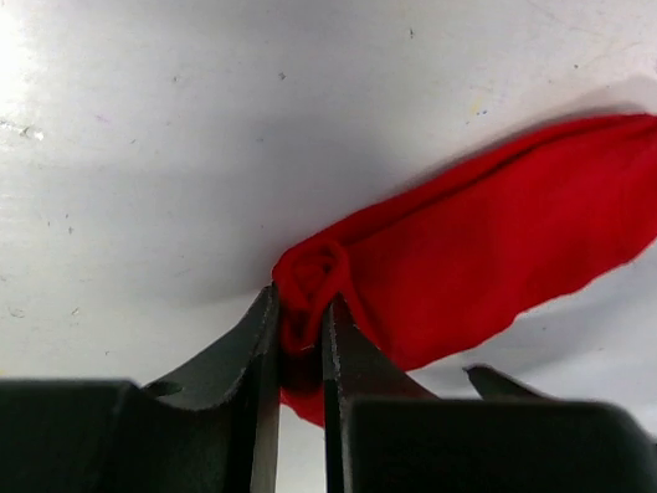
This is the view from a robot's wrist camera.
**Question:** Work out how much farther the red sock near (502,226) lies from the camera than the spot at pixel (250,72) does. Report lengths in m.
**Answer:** Around 0.05 metres, I think.

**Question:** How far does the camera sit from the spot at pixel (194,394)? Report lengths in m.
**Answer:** Maybe 0.07 metres.

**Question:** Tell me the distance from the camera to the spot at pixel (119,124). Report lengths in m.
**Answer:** The spot at pixel (119,124) sits about 0.11 metres away.

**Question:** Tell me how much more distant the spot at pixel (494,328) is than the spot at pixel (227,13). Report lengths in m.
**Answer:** 0.09 metres farther.

